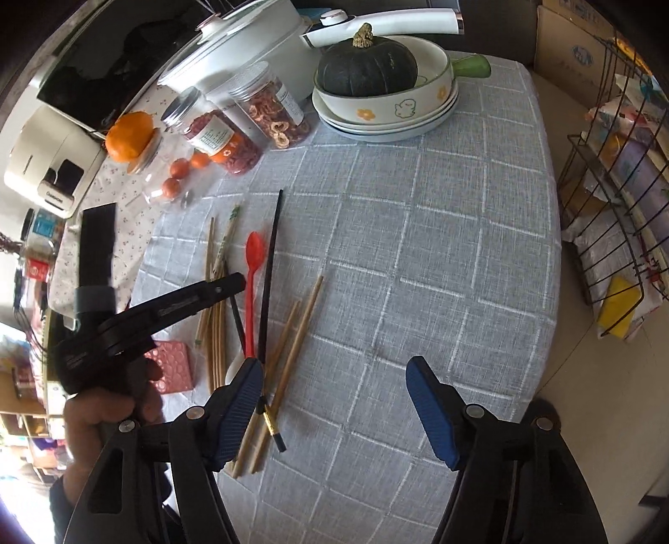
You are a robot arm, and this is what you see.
Query: From the camera, how far is the spot at column 364, row 250? Give it in centimetres. Reply in plain English.
Result: About 24 cm from the camera.
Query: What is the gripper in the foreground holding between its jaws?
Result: Nothing; its jaws are open.
Query: What is the distance between the spot at column 425, row 470 and the red spoon near column 253, row 267, measured point to point? Give it in centimetres. Reply in plain English.
Result: Estimated: 26 cm.
Query: Range to the spot at column 207, row 222? Give it in centimetres. Reply in plain English.
Result: Looks like 33 cm.
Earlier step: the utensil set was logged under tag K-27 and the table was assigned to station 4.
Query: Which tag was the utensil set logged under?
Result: K-27
Query: Where along the depth axis is the red spoon near column 253, row 267, counting from the camera? Give it in centimetres. Reply in plain English.
Result: 27 cm or so.
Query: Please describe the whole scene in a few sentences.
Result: A table covered in a grey cloth with white lines has chopsticks, a red spoon and other thin utensils lying on its left side, with clear jars and a stack of dishes further back. A dark pumpkin sits in the top bowl, next to a large white pot. A hand holds another black gripper-like device on the left, and a black wire rack full of packages stands on the right.
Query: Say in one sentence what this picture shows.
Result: A hand-held gripper is over a table with a grey checked cloth, where chopsticks and other utensils lie near jars, stacked dishes and a dark green pumpkin.
